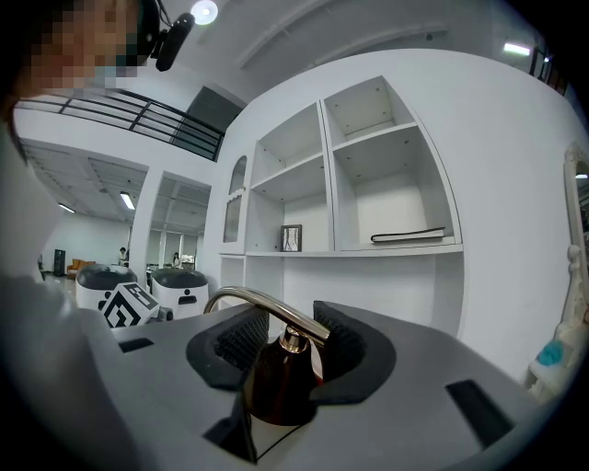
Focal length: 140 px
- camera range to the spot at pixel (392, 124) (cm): 46.8
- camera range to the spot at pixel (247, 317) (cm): 8.3
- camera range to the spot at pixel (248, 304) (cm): 9.6
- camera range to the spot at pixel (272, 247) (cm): 72.2
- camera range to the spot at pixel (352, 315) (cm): 7.7
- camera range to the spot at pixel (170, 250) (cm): 505.4
